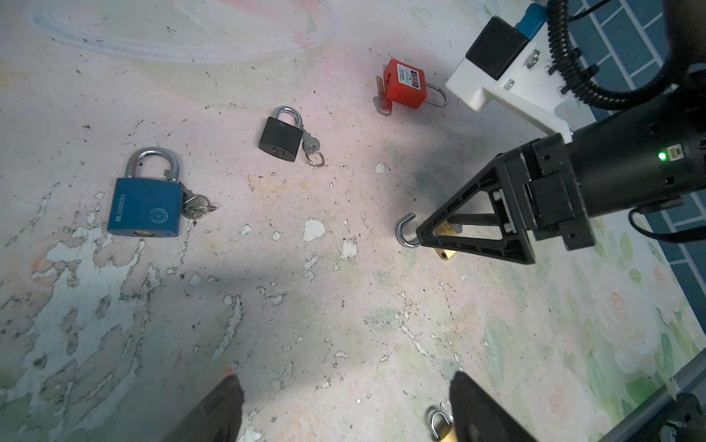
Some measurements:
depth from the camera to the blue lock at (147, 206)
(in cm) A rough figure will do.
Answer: 16
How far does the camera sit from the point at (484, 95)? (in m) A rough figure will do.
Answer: 0.18
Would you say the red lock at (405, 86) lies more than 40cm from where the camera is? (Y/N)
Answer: N.
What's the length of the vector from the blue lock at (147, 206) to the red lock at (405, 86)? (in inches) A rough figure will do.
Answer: 11
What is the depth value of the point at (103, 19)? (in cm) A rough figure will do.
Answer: 20
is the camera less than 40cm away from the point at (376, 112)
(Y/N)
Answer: Y.
